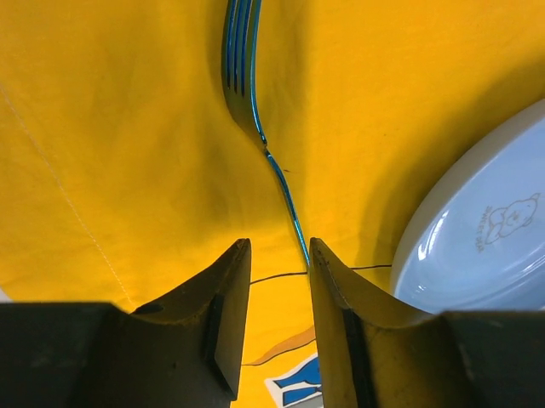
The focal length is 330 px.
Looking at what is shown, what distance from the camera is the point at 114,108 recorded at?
110 millimetres

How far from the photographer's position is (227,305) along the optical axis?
0.084 m

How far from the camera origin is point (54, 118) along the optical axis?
10.7 centimetres

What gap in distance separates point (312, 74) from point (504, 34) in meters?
0.084

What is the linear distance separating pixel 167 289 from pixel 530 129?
188mm

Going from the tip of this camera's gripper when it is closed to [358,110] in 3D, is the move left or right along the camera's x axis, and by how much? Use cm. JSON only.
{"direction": "right", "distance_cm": 3.3}

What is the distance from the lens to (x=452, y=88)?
5.63 inches

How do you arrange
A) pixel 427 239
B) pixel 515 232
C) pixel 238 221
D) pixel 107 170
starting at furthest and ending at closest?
1. pixel 515 232
2. pixel 427 239
3. pixel 238 221
4. pixel 107 170

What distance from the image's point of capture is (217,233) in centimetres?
15.5

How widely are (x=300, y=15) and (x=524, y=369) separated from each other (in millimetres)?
112

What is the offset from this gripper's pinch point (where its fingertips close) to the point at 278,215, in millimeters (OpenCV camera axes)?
(0, -14, 9)

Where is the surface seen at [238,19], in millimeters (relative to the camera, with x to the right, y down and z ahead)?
(-12, -57, 102)

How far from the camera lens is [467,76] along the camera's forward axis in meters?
0.141

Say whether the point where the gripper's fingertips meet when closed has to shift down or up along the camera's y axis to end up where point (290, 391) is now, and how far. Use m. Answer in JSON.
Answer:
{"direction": "down", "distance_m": 0.141}

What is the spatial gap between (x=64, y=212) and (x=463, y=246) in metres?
0.223

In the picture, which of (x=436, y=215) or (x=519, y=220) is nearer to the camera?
(x=436, y=215)

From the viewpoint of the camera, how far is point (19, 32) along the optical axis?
92 mm

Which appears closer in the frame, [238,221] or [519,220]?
[238,221]

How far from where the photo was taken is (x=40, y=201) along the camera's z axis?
0.400 ft

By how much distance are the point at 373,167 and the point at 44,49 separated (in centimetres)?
13.2

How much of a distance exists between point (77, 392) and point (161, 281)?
0.141m

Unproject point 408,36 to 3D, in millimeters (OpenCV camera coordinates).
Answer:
(49, -63, 124)

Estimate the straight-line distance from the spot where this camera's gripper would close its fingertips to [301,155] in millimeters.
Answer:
42

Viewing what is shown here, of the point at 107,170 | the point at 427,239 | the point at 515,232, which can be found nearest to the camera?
the point at 107,170

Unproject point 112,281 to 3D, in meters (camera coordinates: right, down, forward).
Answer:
(-0.077, 0.036, 0.154)

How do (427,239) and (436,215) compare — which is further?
(427,239)

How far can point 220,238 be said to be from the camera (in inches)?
6.18
